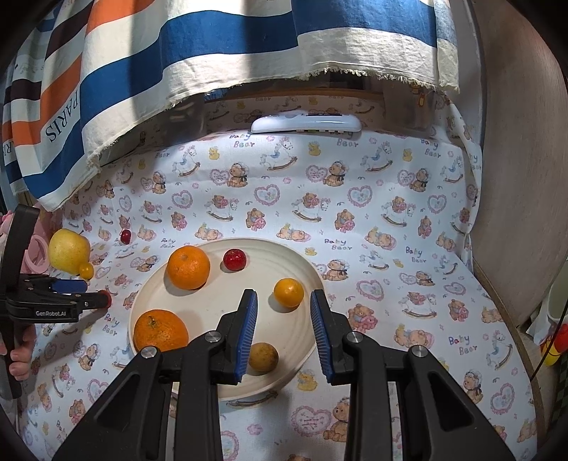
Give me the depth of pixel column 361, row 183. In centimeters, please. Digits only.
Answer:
28.1
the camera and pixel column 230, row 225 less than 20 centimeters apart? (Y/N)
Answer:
N
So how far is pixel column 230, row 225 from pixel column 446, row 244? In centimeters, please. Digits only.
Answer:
35.5
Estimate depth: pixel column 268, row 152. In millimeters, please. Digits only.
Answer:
259
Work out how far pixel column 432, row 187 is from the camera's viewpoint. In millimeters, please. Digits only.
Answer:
264
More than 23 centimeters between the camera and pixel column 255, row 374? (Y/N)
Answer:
N
